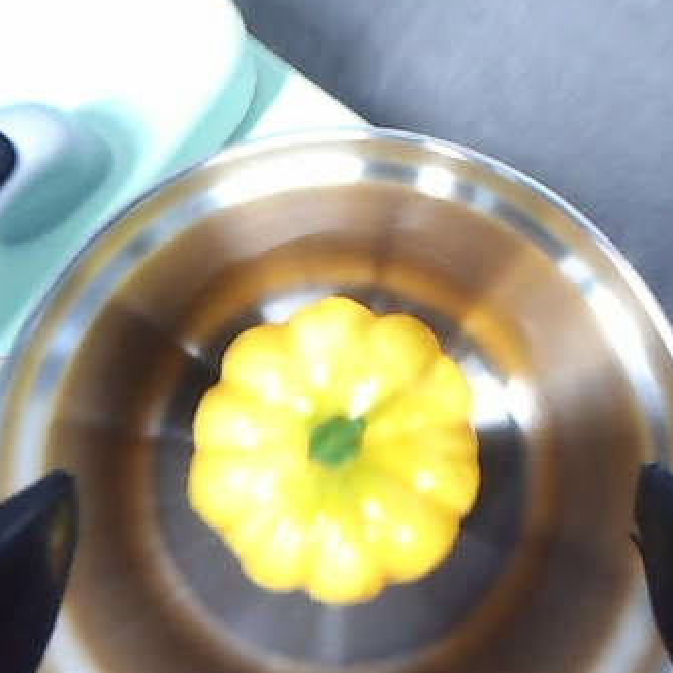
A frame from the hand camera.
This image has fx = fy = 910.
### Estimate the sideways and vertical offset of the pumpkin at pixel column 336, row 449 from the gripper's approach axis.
5mm left / 48mm down.

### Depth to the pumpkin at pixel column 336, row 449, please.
225mm.

